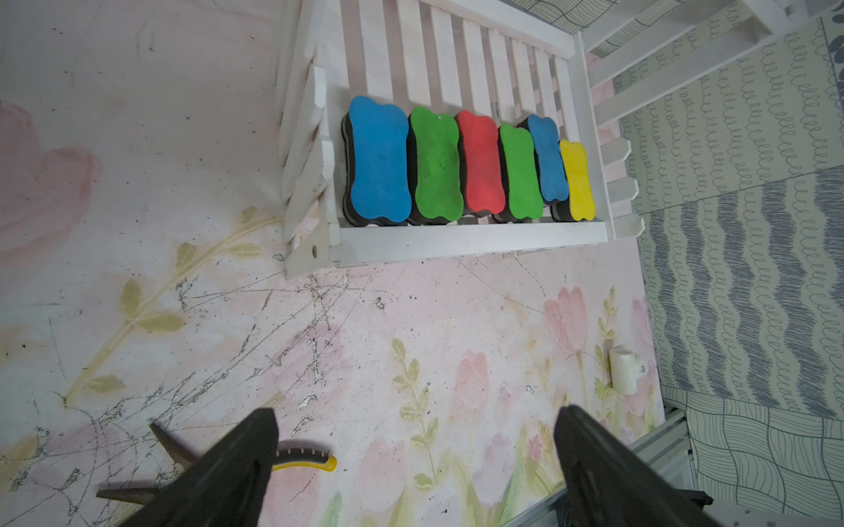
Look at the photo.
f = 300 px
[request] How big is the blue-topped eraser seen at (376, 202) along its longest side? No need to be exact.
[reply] ~3 inches
